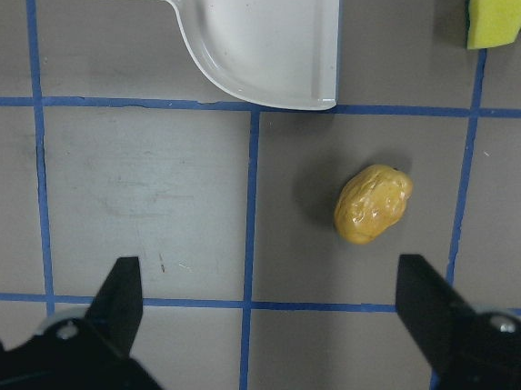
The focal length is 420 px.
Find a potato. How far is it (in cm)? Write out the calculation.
Position in the image: (373, 204)
Edge pixels: (336, 228), (407, 175)
Apparent size = sqrt((407 - 336)^2 + (228 - 175)^2) = 89 px
True size: about 9.5 cm
Depth = focal length * true size / apparent size = 420 * 9.5 / 89 = 44.8 cm
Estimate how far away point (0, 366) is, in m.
0.087
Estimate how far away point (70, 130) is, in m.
0.470
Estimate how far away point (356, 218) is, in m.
0.448
